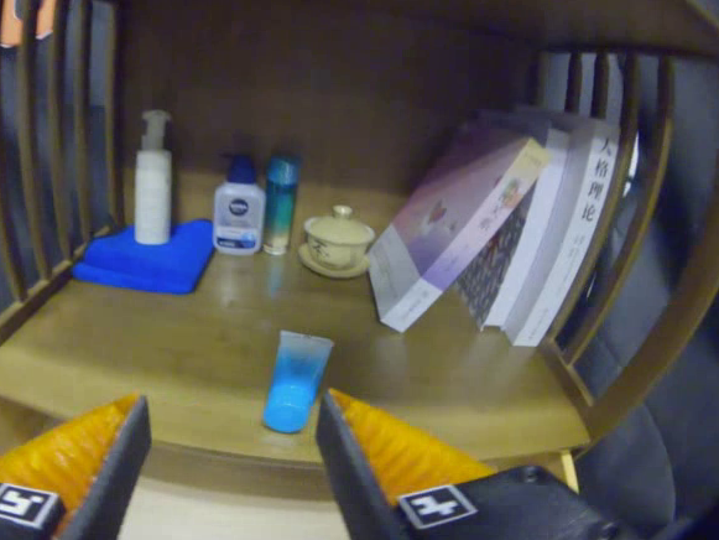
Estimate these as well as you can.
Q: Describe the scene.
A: A wooden shelf with slatted sides holds bottles, a folded blue cloth, a small lidded cup on a saucer and some leaning books. A blue tube stands near the front edge. Two gripper fingers with orange pads reach in from the bottom.
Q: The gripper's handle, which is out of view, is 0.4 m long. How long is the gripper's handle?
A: The gripper's handle is 0.4 m long.
Q: how far away is the blue tube at x=295, y=380 from the small white-and-blue bottle at x=239, y=212
Answer in a sentence.
A: Going straight from the small white-and-blue bottle at x=239, y=212 to the blue tube at x=295, y=380 covers 26.7cm.
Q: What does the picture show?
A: A gripper with orange pads faces a wooden shelf holding toiletries, a lidded cup, a cloth and books.
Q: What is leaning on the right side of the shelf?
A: a few thick books
Q: nearer the camera? point x=175, y=404 or the small white-and-blue bottle at x=239, y=212
Answer in a sentence.
A: Of the two, point x=175, y=404 and the small white-and-blue bottle at x=239, y=212, the one nearest the camera is point x=175, y=404.
